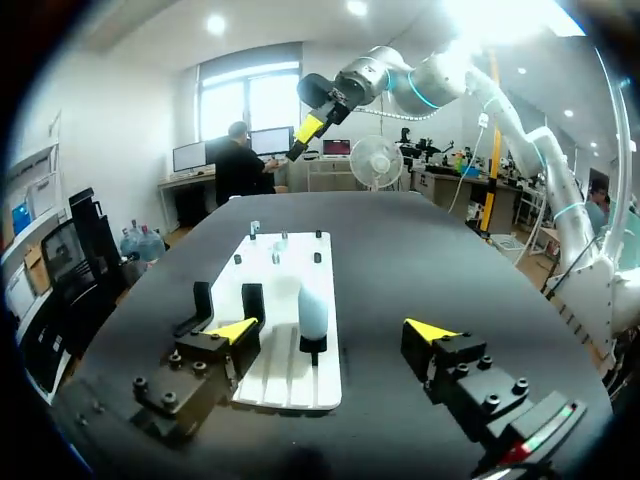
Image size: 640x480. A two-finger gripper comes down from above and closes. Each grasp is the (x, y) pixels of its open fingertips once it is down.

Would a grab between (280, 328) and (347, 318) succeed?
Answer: Yes

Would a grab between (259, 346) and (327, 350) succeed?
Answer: No

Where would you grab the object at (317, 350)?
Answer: [[286, 327], [343, 329]]

